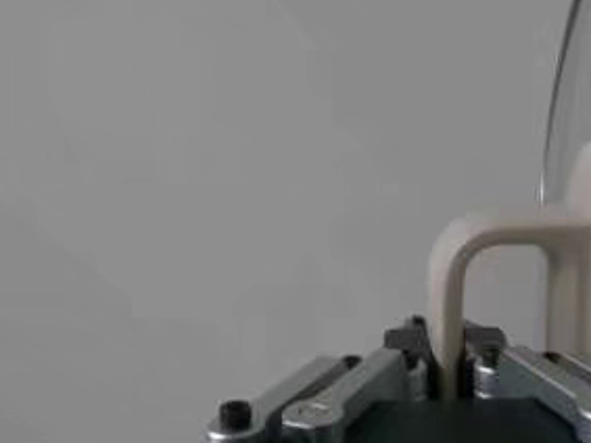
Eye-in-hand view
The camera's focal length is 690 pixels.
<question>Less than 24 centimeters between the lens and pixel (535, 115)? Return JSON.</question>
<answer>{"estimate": false}</answer>
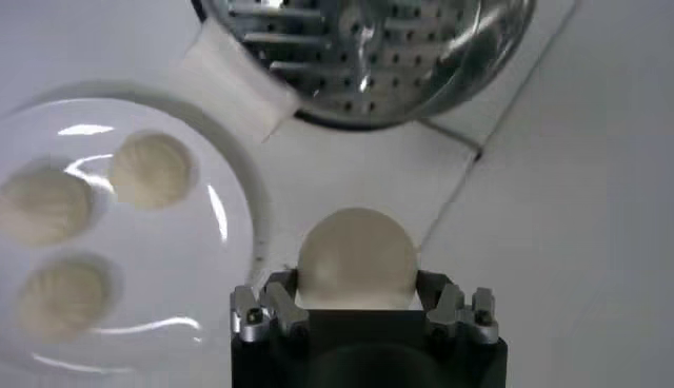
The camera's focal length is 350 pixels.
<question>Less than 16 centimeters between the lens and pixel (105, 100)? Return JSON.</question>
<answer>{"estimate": false}</answer>
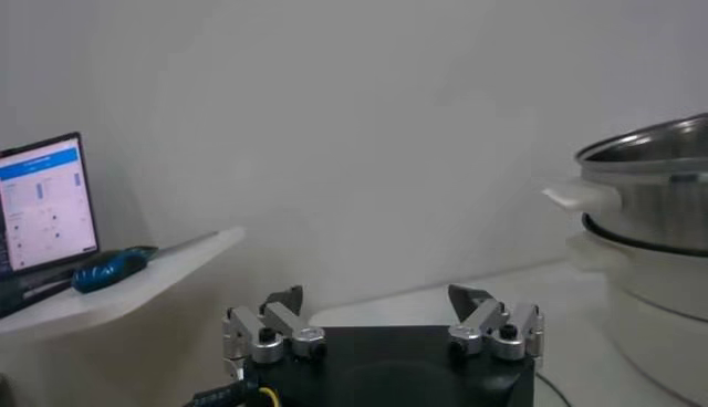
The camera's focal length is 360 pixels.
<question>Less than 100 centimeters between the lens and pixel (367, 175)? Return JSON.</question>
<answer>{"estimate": true}</answer>
